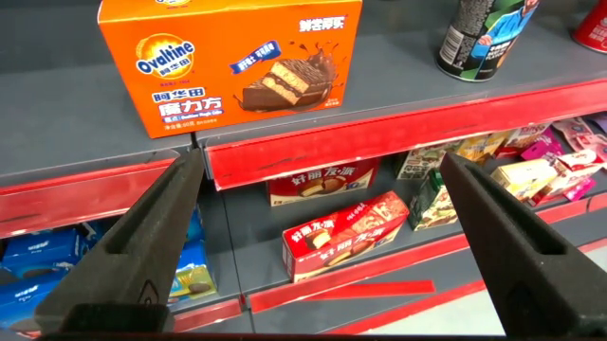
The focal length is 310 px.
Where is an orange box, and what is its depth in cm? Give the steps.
Position in the image: (232, 62)
Edges: (118, 69), (348, 69)
Size in the image = 348 - 118 = 230 px
True size ≈ 18.0 cm
Distance from the camera = focal length × true size / size in the image = 310 × 18.0 / 230 = 24.3 cm
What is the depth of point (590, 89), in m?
0.371
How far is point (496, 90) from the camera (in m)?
0.339
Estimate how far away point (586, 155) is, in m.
0.709
